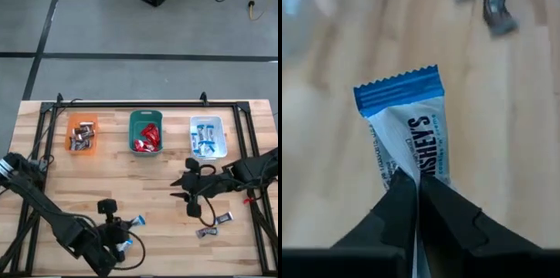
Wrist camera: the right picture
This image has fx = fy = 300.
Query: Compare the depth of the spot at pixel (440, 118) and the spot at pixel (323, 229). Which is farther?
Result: the spot at pixel (323, 229)
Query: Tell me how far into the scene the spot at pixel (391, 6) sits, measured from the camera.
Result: approximately 0.427 metres
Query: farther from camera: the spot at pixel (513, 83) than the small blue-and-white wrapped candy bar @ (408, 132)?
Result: yes
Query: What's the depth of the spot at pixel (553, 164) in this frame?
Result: approximately 0.269 metres
